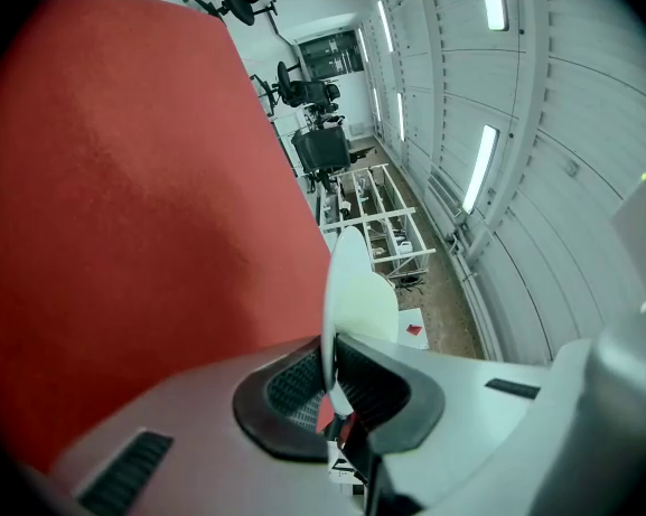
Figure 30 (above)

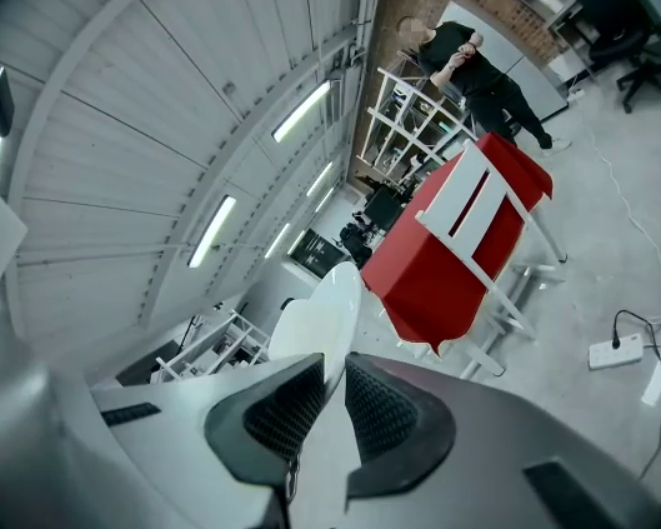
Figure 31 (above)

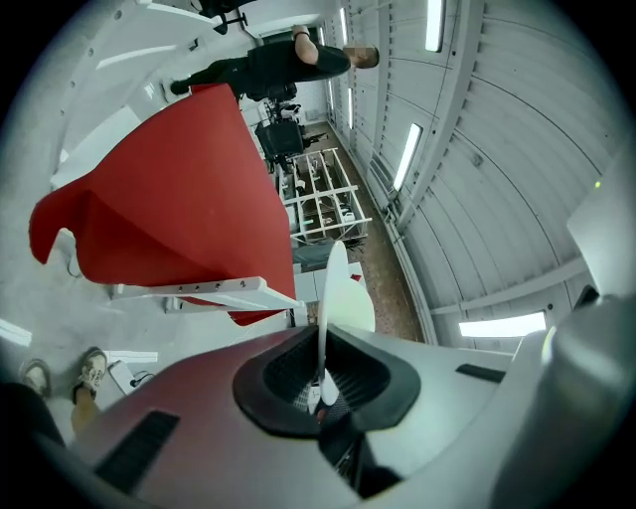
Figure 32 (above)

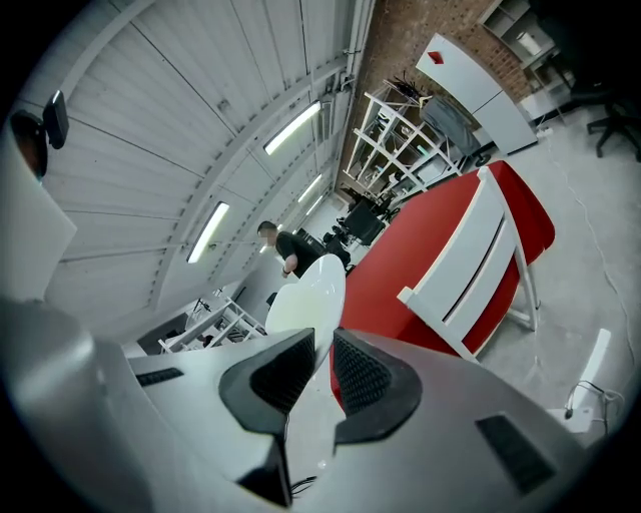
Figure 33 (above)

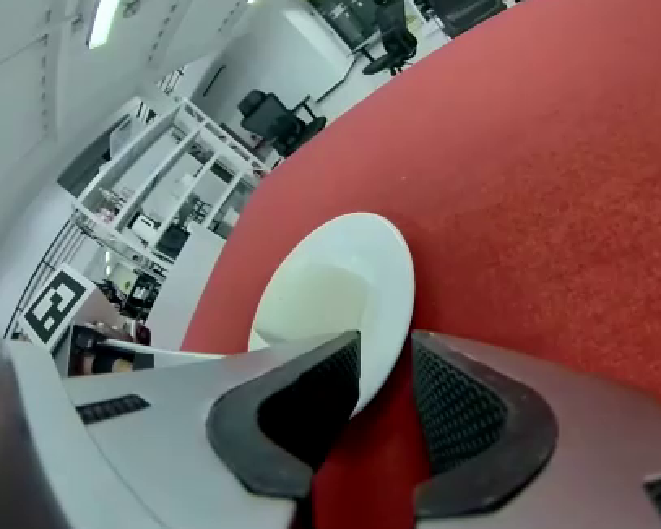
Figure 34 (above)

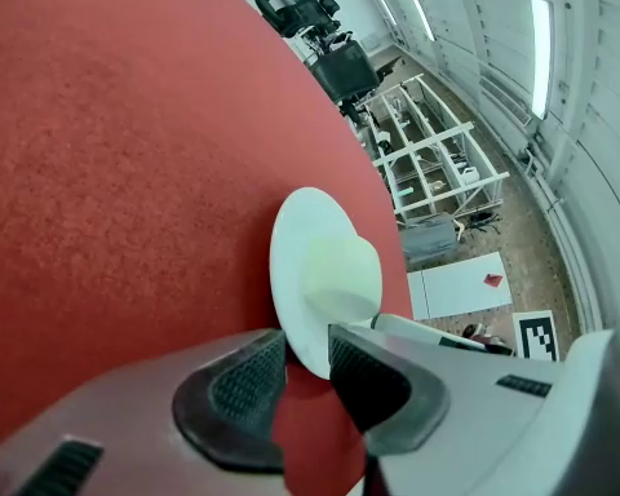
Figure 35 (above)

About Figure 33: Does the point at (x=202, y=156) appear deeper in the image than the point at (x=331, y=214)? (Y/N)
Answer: N
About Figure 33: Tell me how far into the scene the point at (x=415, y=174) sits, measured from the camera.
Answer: roughly 2.340 m
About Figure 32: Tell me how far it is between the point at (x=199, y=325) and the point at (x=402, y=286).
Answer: roughly 2.925 m
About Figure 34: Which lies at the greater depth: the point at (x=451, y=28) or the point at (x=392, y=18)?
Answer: the point at (x=392, y=18)
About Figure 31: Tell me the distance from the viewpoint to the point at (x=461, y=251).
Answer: roughly 0.512 m
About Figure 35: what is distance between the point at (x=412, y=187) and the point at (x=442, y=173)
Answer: roughly 0.445 m
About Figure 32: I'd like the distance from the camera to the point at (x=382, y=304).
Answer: roughly 2.428 m
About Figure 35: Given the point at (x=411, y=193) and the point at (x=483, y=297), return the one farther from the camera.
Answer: the point at (x=411, y=193)
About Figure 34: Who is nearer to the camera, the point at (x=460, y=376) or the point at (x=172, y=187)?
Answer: the point at (x=460, y=376)
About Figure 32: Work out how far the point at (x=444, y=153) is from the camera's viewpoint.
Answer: roughly 1.345 m
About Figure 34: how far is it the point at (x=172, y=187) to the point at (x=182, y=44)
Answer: roughly 2.235 m
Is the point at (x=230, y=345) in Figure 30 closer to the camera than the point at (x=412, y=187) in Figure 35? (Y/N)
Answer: Y
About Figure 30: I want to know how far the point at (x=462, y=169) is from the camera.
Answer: roughly 1.852 m
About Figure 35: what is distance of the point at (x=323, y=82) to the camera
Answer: roughly 1.427 m
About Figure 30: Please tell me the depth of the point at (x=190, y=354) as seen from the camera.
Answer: roughly 0.111 m
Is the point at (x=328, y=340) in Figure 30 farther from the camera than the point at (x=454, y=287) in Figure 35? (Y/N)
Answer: N
